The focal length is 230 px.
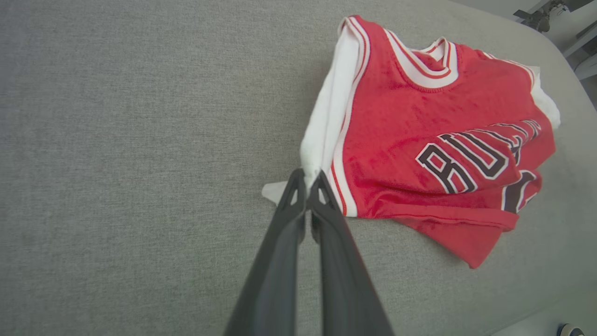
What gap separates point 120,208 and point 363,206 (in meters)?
0.18

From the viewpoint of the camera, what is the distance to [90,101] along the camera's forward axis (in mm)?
169

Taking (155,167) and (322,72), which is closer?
(155,167)

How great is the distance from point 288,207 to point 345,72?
96 millimetres

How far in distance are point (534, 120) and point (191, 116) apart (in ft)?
1.16

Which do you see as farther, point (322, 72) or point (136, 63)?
point (322, 72)

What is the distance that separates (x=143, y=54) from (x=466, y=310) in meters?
0.38

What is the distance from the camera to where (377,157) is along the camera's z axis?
206mm

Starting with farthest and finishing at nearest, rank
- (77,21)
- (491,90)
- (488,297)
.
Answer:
(491,90) → (488,297) → (77,21)

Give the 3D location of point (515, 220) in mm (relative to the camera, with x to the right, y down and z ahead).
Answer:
(195, 55, 197)

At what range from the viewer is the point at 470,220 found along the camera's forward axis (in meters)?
0.19

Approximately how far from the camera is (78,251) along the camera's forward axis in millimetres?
142

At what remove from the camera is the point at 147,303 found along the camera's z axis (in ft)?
0.48

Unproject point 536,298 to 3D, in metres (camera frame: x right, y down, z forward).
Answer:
(0.270, 0.157, 0.239)

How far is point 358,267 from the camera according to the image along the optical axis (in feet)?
0.20

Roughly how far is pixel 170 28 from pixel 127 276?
207 mm

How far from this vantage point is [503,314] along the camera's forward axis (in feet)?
0.73

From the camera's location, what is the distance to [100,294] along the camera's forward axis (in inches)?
5.52

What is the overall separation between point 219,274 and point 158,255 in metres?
0.04

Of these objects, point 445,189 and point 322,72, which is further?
point 322,72

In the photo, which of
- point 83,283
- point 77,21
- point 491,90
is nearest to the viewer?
point 83,283

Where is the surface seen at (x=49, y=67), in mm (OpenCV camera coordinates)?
(-197, -74, 169)

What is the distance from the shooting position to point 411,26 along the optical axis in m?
0.30
